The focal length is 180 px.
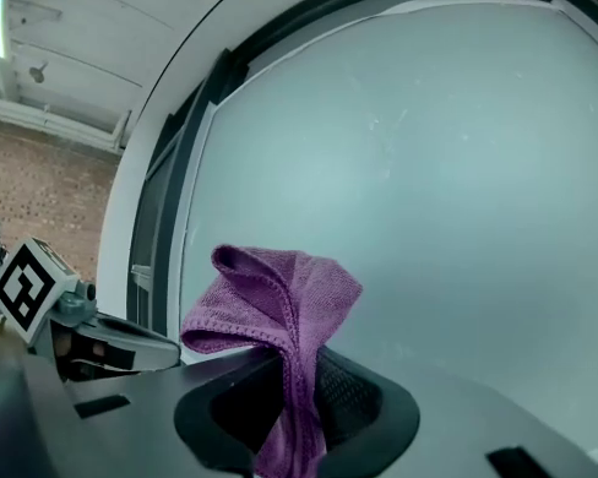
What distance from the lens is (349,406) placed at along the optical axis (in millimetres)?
57

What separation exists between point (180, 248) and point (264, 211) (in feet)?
1.689

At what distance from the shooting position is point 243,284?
97 millimetres

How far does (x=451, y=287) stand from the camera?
0.690 ft

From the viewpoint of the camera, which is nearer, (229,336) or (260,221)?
(229,336)

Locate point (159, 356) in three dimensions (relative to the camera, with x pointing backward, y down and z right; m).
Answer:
(-0.150, 0.123, -0.152)

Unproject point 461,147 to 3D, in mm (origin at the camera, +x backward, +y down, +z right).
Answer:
(-232, -157, 263)

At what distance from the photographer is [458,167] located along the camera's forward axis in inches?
9.11

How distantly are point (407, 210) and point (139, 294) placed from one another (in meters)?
1.650

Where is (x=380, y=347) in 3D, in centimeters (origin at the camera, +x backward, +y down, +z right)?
(-24.7, 16.9, 12.9)

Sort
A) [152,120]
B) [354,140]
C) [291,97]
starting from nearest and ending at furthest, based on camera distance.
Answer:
[354,140], [291,97], [152,120]

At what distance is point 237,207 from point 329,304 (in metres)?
0.512

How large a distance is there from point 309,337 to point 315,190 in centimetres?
33.8

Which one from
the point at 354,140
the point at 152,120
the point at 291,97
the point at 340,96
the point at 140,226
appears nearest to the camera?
the point at 354,140

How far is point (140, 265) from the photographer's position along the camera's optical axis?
1.028 m

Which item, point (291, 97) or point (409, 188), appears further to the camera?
point (291, 97)

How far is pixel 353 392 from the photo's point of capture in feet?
0.190

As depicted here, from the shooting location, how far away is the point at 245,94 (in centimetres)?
72.7

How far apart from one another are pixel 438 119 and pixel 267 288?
1.310 feet

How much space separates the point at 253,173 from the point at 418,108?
44.6cm

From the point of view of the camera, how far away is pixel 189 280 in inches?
26.25

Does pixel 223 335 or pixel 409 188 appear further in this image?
pixel 409 188

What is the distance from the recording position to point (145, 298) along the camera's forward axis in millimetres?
1007
